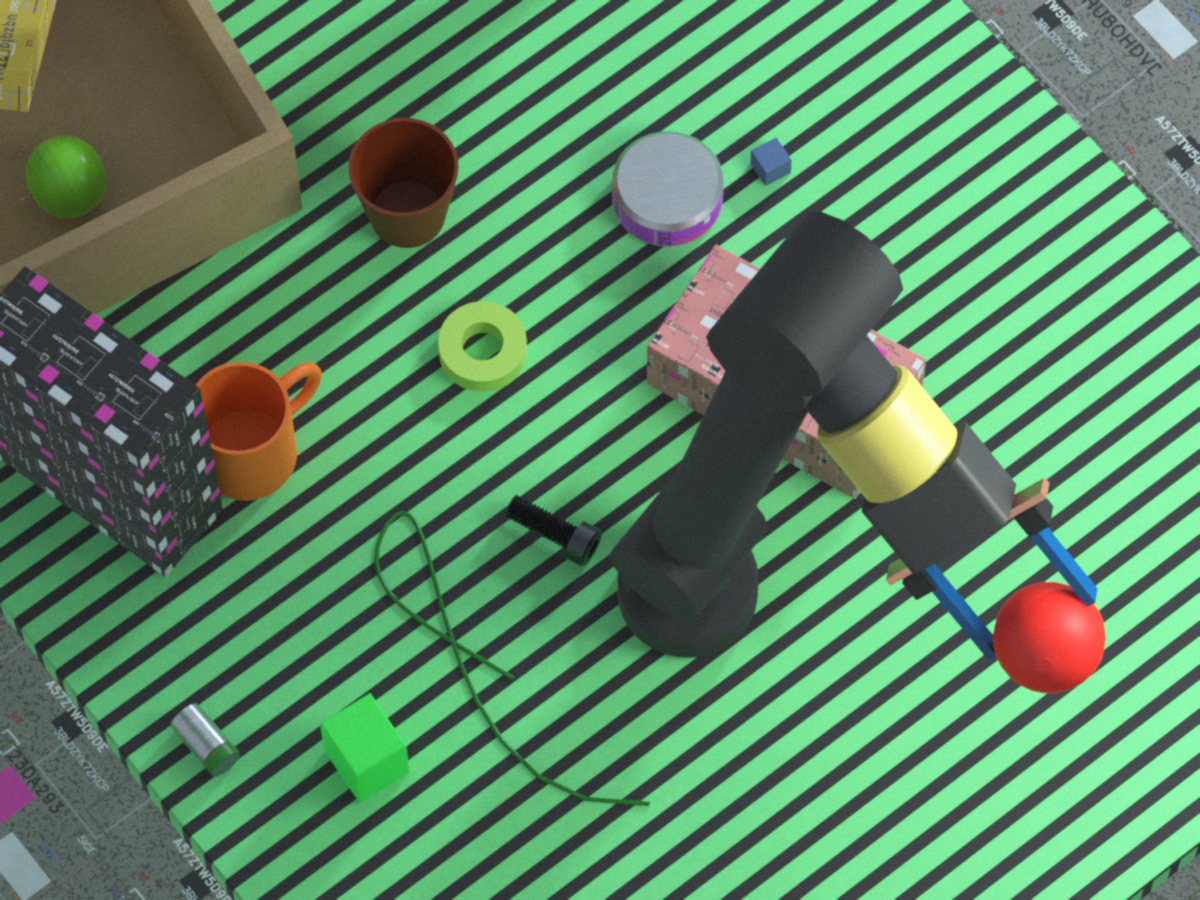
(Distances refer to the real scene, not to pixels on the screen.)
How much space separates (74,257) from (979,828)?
0.79 metres

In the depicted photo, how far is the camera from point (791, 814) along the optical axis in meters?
3.78

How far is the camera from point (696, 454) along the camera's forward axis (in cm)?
353.0

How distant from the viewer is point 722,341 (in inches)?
130.95

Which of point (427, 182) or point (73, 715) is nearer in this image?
point (427, 182)

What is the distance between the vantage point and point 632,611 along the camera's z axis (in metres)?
3.81

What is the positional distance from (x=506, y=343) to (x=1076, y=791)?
21.58 inches

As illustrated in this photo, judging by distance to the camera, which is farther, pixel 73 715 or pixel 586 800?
pixel 73 715

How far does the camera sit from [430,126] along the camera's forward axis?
3917mm

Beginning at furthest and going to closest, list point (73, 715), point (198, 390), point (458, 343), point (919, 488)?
point (73, 715) > point (458, 343) > point (198, 390) > point (919, 488)

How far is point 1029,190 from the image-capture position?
13.060ft

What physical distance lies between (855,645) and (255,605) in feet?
1.46

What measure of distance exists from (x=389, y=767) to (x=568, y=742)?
13.8cm

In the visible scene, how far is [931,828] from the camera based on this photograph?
3.77m

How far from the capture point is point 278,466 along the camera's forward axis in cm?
385.1

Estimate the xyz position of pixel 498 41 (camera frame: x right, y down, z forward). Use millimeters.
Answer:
(-79, -318, 4036)

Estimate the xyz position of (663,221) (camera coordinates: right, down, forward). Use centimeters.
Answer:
(4.8, -17.4, 393.3)
